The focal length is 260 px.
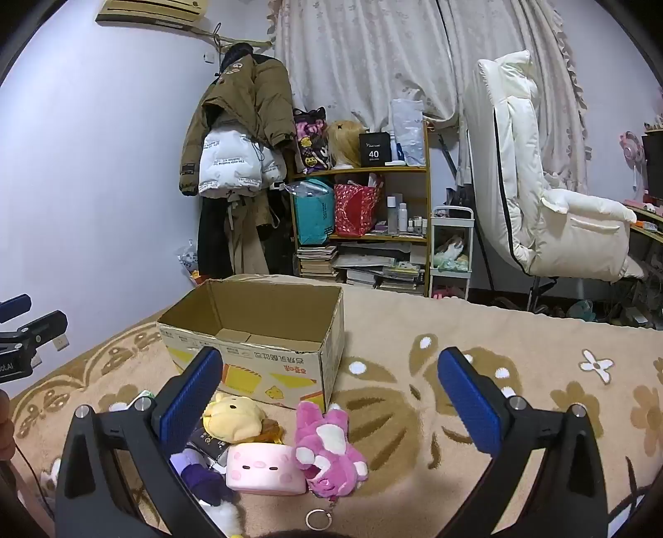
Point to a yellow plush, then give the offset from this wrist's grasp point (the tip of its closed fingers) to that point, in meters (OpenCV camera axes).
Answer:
(234, 418), offset (-0.094, 0.104, 0.080)

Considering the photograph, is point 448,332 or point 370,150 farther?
point 370,150

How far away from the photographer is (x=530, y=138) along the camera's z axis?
452 millimetres

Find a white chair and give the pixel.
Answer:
[551,199]

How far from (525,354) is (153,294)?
155.1 centimetres

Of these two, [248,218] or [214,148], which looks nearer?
[214,148]

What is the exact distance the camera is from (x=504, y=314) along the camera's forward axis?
465mm

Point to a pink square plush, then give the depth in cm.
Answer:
(265, 468), 18.1 cm

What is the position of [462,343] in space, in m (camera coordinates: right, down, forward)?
(0.232, 0.120, 0.395)

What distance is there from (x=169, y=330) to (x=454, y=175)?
1.364m

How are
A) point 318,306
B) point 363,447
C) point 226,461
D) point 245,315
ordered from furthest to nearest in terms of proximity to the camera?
1. point 245,315
2. point 318,306
3. point 363,447
4. point 226,461

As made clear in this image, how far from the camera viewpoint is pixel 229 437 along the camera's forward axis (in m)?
0.192

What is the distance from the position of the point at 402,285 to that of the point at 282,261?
66.2 cm

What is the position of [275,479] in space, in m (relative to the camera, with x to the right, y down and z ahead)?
(-0.049, 0.186, 0.173)

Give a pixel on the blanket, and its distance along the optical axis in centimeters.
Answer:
[518,373], 29.3 centimeters

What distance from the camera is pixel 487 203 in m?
0.728

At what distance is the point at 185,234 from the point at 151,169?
44.3 centimetres

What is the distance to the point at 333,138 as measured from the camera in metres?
1.141

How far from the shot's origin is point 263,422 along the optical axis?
0.241 meters

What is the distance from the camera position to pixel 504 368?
307mm

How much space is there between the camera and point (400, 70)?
3.109 feet
